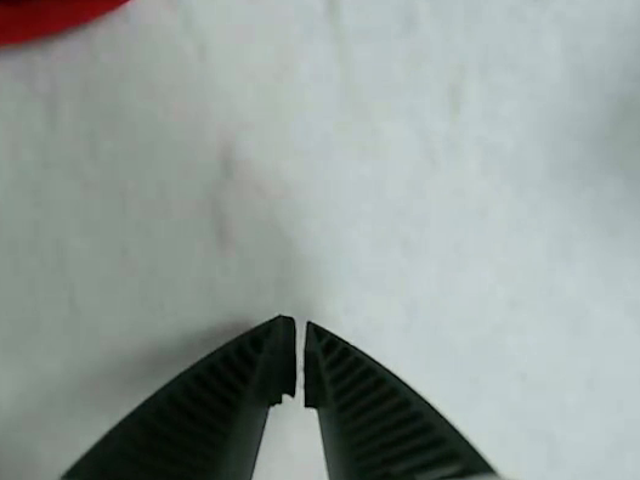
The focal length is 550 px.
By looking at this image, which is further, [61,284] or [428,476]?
[61,284]

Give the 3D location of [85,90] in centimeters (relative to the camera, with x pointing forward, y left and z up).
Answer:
(12.4, 5.2, 3.3)

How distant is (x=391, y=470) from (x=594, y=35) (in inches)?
4.58

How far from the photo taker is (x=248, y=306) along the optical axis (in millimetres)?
128

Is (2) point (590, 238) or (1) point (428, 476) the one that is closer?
(1) point (428, 476)

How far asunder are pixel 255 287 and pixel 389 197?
39 mm

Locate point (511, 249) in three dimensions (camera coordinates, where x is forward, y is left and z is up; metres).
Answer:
(0.136, -0.048, -0.002)

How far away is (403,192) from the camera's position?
0.133m

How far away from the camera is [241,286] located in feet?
0.421

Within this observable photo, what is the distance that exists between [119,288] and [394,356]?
0.067 meters

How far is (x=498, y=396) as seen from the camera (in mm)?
136

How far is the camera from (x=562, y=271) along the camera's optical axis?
0.137 meters

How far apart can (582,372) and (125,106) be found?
128 mm

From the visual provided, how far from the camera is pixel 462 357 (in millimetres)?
135

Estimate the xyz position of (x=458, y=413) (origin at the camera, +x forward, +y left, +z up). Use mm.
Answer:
(135, -34, -43)

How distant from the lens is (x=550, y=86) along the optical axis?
13.6 cm

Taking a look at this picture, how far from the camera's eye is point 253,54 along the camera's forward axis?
0.421 ft

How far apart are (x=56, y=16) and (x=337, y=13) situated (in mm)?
62

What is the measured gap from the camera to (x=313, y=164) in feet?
0.427

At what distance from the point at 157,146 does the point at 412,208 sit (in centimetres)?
6.1

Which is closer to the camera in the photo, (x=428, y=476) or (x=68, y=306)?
(x=428, y=476)
